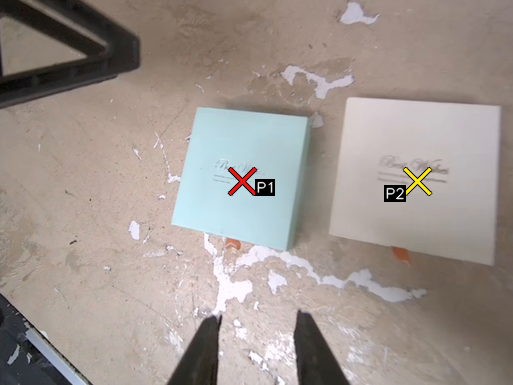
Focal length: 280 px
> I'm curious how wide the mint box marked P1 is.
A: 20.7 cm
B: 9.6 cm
B
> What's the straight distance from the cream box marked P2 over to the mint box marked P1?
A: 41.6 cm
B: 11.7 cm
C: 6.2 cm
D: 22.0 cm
B
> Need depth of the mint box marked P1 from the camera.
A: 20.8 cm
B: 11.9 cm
A
